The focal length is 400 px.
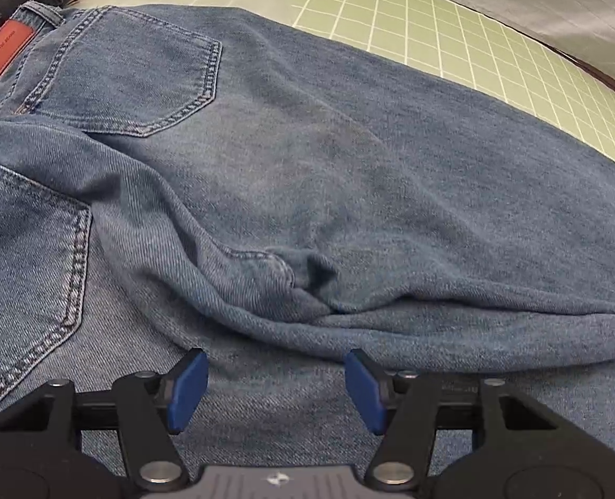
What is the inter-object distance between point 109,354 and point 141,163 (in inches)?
3.84

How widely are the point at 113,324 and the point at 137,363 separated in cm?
2.3

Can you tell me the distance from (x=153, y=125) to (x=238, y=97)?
6.3 cm

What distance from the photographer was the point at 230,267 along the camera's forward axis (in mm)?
171

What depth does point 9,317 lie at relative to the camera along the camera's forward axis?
158mm

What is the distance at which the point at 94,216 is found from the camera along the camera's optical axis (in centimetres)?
18.3

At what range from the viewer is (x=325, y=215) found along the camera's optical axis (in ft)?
0.69

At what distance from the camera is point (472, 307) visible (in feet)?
0.66

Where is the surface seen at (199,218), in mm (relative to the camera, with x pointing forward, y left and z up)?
(196, 55, 16)

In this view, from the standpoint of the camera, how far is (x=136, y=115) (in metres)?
0.23

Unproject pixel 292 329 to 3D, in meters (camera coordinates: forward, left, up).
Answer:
(0.165, 0.006, -0.034)

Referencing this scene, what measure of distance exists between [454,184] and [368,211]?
0.07m

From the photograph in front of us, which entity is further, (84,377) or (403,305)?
(403,305)

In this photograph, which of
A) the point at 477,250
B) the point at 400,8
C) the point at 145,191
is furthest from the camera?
the point at 400,8

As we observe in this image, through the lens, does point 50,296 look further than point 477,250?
No

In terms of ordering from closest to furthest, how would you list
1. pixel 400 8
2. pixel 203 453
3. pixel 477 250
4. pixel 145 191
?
pixel 203 453 < pixel 145 191 < pixel 477 250 < pixel 400 8

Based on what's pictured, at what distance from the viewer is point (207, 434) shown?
0.15 m

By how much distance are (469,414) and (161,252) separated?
13.7 centimetres

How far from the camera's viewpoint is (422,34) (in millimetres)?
395

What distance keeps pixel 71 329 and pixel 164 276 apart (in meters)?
0.06

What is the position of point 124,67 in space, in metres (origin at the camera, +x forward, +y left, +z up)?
(0.245, 0.130, 0.135)

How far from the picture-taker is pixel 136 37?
0.26 metres

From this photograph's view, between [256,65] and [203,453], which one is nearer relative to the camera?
[203,453]
